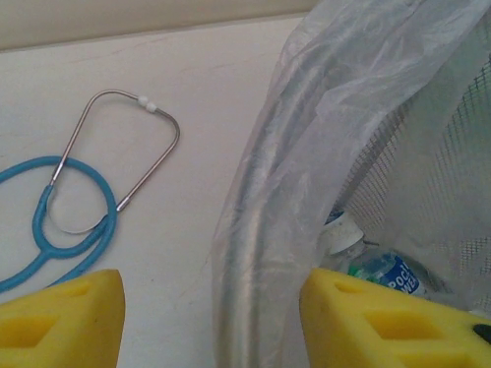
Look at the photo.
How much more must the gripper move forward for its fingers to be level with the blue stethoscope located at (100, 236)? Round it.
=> 22 cm
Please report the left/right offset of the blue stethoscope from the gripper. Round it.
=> 10 cm to the left
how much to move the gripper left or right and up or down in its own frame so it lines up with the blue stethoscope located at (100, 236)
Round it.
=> 10 cm to the left, 16 cm down
